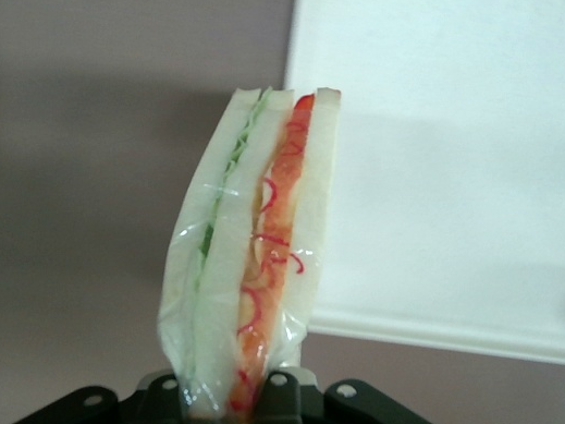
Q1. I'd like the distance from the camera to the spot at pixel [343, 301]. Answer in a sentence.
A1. In camera coordinates, the spot at pixel [343, 301] has a depth of 0.330 metres.

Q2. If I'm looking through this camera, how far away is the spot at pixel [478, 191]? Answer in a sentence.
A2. From the viewpoint of this photo, the spot at pixel [478, 191] is 0.296 metres away.

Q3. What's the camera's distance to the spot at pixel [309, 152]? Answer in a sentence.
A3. The range from the camera to the spot at pixel [309, 152] is 0.156 metres.

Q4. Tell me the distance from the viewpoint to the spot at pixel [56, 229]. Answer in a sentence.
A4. The spot at pixel [56, 229] has a depth from the camera of 0.324 metres.

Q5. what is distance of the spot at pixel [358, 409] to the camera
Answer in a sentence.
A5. From the lens, the spot at pixel [358, 409] is about 0.102 metres away.

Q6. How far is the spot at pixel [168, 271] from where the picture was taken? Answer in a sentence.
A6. The depth of the spot at pixel [168, 271] is 0.130 metres.

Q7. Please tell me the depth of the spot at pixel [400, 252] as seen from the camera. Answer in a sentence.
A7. By my estimate, the spot at pixel [400, 252] is 0.315 metres from the camera.

